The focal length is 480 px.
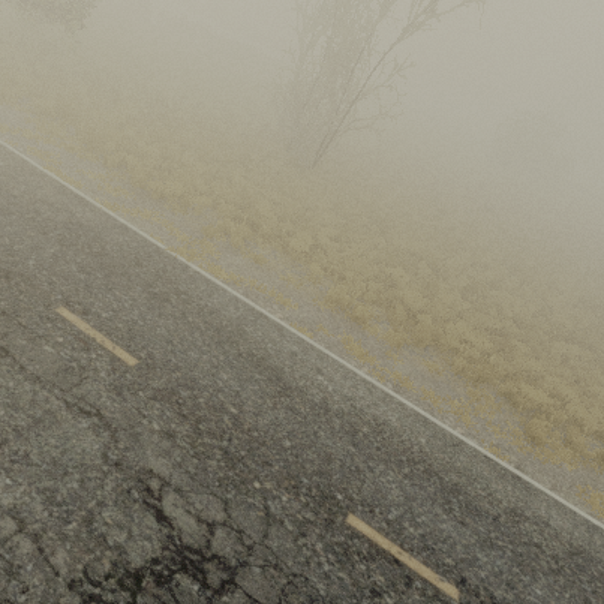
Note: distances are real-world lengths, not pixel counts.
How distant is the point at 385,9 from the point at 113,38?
19.0 m

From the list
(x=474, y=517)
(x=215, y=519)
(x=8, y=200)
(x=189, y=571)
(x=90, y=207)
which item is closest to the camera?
(x=189, y=571)

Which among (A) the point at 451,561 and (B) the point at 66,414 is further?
(A) the point at 451,561

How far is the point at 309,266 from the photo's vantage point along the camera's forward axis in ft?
47.4

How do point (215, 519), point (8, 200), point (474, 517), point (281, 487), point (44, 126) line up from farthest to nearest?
point (44, 126), point (8, 200), point (474, 517), point (281, 487), point (215, 519)

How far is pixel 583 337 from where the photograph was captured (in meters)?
17.4

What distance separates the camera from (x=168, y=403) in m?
7.53

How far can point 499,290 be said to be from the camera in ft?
63.0

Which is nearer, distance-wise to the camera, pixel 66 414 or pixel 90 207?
pixel 66 414

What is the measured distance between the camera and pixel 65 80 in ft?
61.5

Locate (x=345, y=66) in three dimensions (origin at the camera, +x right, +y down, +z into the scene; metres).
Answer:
(1.80, -10.05, 20.03)

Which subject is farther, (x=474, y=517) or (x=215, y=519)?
(x=474, y=517)

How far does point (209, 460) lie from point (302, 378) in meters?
2.91

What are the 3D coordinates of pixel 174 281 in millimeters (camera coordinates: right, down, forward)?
(-2818, -483, 10360)

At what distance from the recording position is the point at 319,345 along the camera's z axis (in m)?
10.8

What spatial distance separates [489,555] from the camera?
25.8ft

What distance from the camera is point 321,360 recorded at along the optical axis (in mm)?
10307

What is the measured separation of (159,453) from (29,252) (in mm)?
5049

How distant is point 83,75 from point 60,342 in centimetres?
1658

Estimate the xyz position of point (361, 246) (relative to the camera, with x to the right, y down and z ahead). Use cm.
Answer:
(193, -187, 1585)
